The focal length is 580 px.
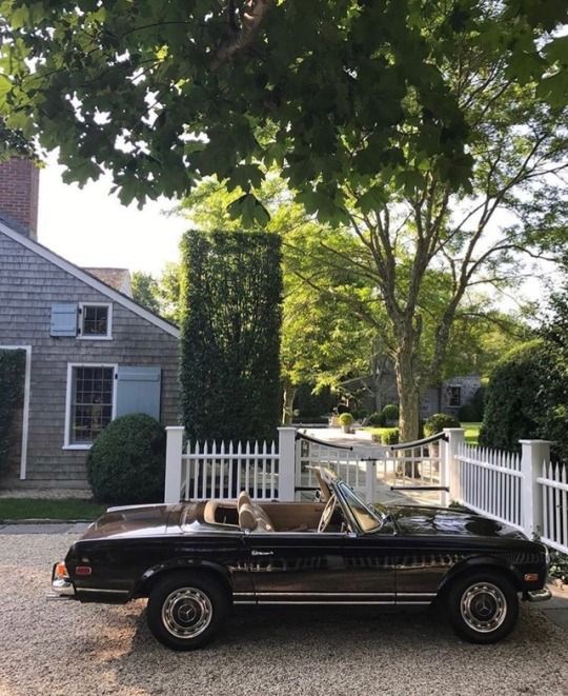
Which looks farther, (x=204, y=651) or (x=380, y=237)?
(x=380, y=237)

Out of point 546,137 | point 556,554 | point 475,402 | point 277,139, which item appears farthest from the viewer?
point 475,402

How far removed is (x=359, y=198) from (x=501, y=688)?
3715 millimetres

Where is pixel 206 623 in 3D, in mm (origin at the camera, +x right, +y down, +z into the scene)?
(-551, 1963, 4113)

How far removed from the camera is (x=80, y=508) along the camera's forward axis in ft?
31.9

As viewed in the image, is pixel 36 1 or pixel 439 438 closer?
pixel 36 1

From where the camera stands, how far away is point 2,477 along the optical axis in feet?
38.0

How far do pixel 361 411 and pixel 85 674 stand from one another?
3398 cm

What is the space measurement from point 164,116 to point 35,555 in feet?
17.2

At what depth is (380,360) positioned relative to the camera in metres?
28.5

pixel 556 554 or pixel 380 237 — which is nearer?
pixel 556 554

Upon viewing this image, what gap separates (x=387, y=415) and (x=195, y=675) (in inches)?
1059

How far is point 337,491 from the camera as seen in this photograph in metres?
4.43

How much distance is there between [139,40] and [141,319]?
8193mm

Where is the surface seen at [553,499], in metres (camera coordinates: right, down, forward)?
(2.74, 1.54, 5.86)

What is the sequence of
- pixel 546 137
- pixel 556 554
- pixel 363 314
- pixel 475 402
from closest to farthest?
pixel 556 554 → pixel 546 137 → pixel 363 314 → pixel 475 402

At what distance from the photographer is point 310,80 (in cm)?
387

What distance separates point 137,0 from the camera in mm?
3885

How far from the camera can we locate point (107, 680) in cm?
374

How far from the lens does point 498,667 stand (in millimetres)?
3914

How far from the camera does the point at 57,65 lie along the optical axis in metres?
4.64

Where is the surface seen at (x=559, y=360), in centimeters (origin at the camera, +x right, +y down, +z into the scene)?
(294, 13, 617)

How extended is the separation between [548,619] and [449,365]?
16.4 metres
